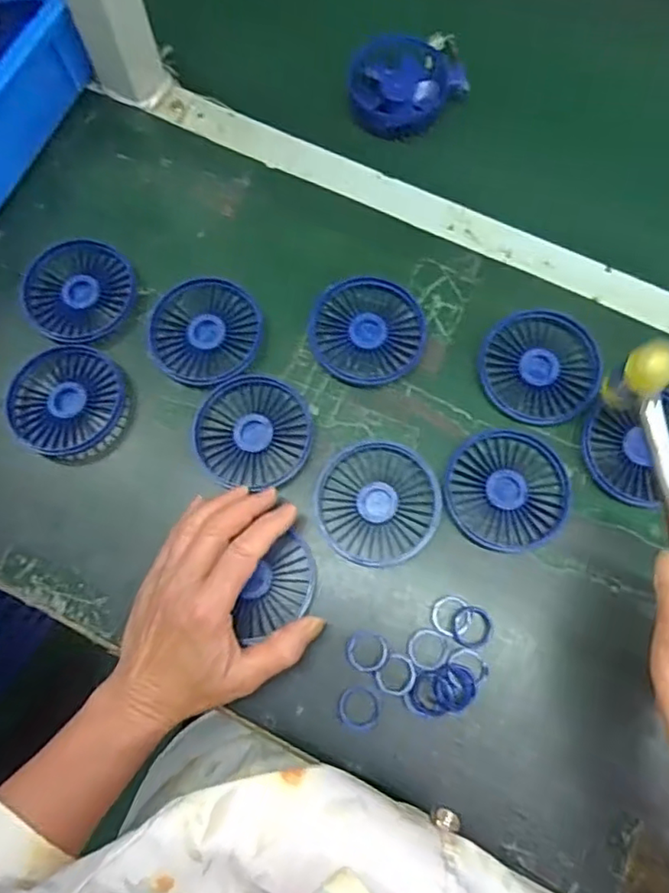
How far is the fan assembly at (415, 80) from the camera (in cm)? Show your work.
Edge pixels: (346, 86), (469, 86)
Actual span ≈ 11.1 cm
Span in pixels = 469 − 346 = 123 px
Focal length ≈ 590 px
Depth = focal length × actual span ÷ span in pixels = 590 × 11.1 ÷ 123 = 53.2 cm
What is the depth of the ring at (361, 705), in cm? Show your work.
Edge pixels: (359, 685), (360, 730)
Actual span ≈ 3.1 cm
Span in pixels = √((360 − 359)² + (730 − 685)²) = 45 px
Depth = focal length × actual span ÷ span in pixels = 590 × 3.1 ÷ 45 = 40.6 cm
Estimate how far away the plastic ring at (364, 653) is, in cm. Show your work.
Edge pixels: (344, 653), (389, 653)
Actual span ≈ 3.1 cm
Span in pixels = 389 − 344 = 45 px
Depth = focal length × actual span ÷ span in pixels = 590 × 3.1 ÷ 45 = 40.6 cm
